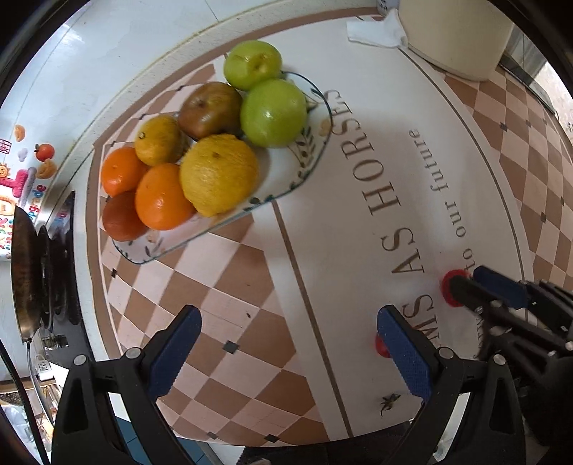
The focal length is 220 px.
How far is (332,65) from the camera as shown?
0.622 feet

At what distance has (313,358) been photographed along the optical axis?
16.6 centimetres

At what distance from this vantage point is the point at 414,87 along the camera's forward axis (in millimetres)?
166

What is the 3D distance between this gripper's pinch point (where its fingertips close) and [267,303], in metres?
0.055

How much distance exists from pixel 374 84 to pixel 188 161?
0.202m

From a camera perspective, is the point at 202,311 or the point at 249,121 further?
the point at 202,311

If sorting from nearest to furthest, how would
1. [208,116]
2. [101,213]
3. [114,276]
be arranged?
1. [208,116]
2. [114,276]
3. [101,213]

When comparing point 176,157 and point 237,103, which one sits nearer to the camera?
point 237,103

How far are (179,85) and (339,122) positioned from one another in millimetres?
260

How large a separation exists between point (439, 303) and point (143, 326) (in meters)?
0.314

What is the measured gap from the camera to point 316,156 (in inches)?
6.08

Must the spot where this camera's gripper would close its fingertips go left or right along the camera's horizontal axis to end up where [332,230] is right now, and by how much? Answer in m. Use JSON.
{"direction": "right", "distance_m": 0.036}

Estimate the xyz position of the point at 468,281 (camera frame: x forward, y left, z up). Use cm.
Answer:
(10.7, -12.0, -2.6)

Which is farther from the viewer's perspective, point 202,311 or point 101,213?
point 101,213

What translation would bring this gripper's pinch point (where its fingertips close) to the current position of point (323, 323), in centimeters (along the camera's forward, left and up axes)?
(3.7, -3.0, -3.1)

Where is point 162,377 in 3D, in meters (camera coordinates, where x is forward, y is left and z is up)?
(0.062, 0.048, -0.052)

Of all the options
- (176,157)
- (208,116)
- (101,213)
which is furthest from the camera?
(101,213)

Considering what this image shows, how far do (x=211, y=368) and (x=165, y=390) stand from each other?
0.147m

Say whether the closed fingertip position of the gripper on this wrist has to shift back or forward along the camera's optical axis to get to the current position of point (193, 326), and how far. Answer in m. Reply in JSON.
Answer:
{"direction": "back", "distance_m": 0.032}

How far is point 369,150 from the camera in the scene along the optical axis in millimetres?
173

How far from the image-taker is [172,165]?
6.45 inches

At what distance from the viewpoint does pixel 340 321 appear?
0.165 meters

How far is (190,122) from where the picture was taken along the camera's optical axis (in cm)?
15.1

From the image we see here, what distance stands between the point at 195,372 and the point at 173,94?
1.228 feet

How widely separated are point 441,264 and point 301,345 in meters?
0.137

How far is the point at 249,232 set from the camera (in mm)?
190

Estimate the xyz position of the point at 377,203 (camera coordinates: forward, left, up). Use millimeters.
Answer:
(167, -74, 32)
